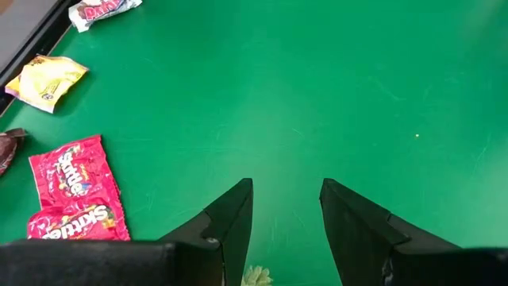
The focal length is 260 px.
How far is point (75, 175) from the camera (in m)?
0.262
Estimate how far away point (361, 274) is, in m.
0.068
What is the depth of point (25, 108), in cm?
30.9
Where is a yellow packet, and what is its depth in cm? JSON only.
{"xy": [44, 79], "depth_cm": 30.8}
